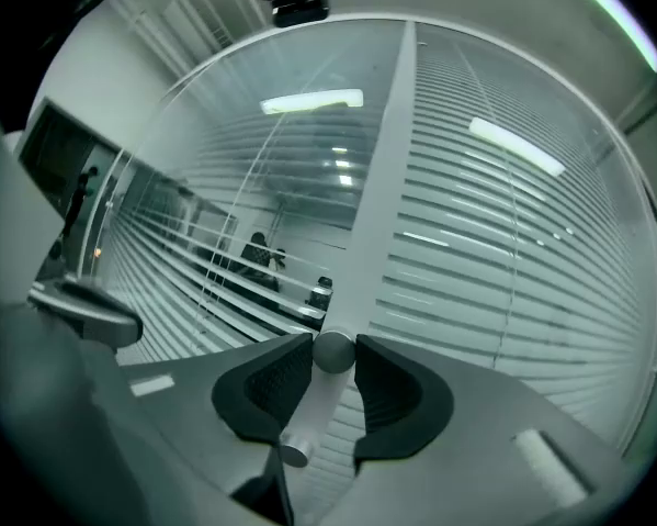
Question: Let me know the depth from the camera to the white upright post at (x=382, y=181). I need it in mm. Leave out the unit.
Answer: 130

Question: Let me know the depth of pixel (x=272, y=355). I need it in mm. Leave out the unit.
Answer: 76

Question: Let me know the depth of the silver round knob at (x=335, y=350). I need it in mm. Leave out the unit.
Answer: 116

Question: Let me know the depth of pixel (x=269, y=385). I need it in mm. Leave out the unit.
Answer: 65

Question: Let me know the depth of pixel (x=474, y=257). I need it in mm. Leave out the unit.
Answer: 111

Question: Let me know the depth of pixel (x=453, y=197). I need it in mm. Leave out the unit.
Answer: 122

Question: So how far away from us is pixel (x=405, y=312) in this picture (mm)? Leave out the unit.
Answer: 117

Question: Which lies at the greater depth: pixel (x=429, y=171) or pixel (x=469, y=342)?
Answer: pixel (x=429, y=171)

